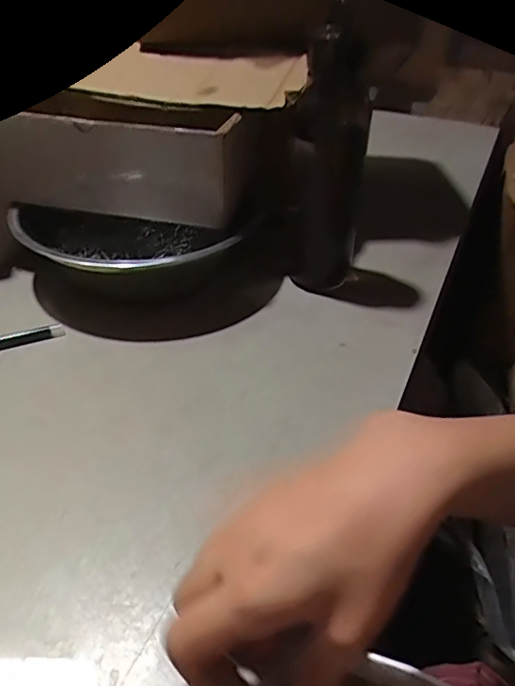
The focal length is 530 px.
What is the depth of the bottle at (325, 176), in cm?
50.0
